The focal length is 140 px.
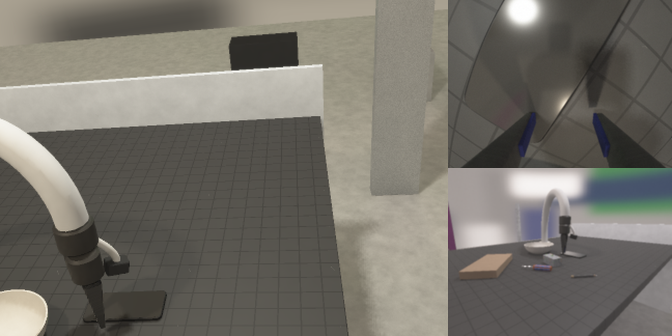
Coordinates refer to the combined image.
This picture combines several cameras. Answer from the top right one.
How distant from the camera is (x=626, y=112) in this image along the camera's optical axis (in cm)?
10.9

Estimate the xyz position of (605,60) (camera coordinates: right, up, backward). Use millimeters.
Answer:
(32, 16, -97)

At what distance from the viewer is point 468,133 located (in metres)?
0.117

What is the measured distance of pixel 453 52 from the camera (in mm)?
94

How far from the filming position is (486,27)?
0.089 m

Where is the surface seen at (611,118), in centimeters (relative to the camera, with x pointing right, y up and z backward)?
(4.2, -2.9, -11.0)

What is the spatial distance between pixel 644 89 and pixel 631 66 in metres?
0.024

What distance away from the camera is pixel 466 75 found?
0.327ft

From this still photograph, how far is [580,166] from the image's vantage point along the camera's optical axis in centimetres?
12.7

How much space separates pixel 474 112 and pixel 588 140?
0.101 m

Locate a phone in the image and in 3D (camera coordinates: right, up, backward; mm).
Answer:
(547, 36), at (-8, 29, -84)

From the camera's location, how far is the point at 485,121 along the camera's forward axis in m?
0.112

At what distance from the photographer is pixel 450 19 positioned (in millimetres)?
86
